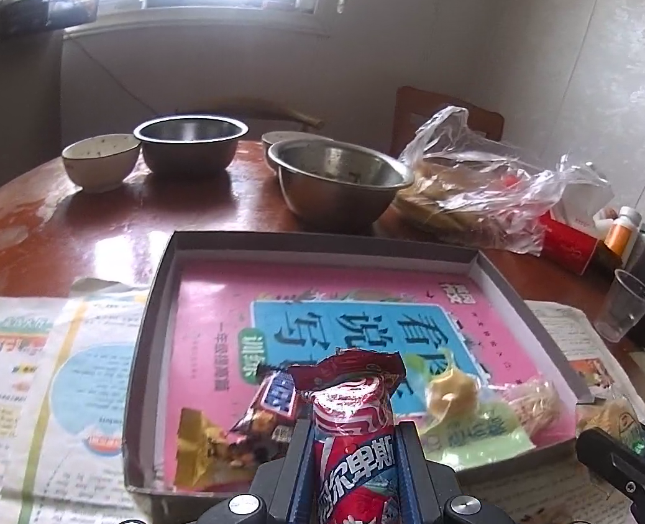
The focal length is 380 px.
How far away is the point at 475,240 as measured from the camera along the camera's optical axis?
484 millimetres

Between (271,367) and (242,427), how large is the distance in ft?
0.220

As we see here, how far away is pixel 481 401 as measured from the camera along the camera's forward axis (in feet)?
0.694

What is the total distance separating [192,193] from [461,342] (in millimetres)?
370

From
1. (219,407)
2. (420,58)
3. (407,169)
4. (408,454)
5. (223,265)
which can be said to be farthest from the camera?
(420,58)

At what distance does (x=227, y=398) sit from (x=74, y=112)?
1340 mm

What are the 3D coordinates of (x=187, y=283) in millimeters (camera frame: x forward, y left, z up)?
(297, 109, -15)

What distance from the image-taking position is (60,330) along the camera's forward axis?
24.2 centimetres

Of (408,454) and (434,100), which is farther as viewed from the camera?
(434,100)

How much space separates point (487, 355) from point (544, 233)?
0.311 m

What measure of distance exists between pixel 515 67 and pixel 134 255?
54.41 inches

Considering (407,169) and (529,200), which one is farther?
(407,169)

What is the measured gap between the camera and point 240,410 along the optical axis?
0.208m

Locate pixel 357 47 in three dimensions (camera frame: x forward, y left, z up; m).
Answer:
(1.233, -0.105, 0.784)

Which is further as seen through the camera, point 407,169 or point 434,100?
point 434,100

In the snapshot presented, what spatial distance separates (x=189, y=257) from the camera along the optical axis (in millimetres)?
319

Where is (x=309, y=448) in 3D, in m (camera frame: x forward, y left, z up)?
(0.097, 0.004, -0.051)

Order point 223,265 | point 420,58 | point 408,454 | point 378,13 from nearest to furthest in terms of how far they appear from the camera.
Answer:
point 408,454 → point 223,265 → point 378,13 → point 420,58

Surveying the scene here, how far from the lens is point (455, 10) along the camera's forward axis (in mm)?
1185

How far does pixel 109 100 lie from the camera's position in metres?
1.104

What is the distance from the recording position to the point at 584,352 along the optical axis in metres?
0.328

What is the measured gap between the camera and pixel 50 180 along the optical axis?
1.573 ft

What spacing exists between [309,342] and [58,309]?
0.213 metres
